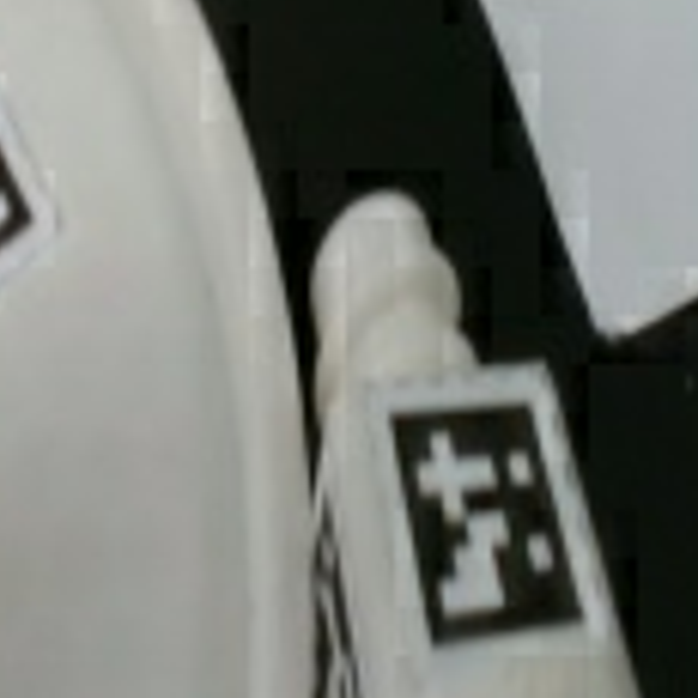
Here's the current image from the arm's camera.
Q: Along the viewing direction, how far away is the spot at 100,512, in cm? Answer in a sentence.
A: The spot at 100,512 lies at roughly 13.5 centimetres from the camera.
Q: What distance separates the spot at 51,427 from the camera, in cm? Answer in a sentence.
A: The image puts the spot at 51,427 at a depth of 13.8 centimetres.
Q: the depth at the spot at 470,233, in cm? Answer in a sentence.
A: As far as I can tell, the spot at 470,233 is 17.4 centimetres from the camera.
Q: What's the depth of the spot at 130,446 in this frame, in cm? Answer in a sentence.
A: Looking through the camera, the spot at 130,446 is about 13.9 centimetres away.
Q: How far off is the spot at 264,336 from whoever took this picture, in cm? Answer in a sentence.
A: The distance between the lens and the spot at 264,336 is 13.7 centimetres.
